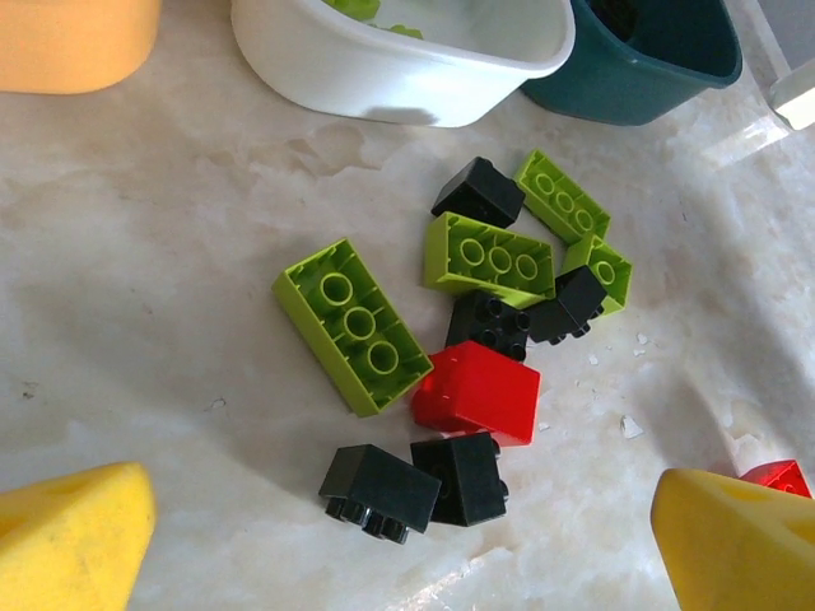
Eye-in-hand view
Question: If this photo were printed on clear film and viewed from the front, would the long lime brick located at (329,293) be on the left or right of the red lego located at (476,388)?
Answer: left

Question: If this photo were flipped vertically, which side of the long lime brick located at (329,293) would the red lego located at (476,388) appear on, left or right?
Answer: right

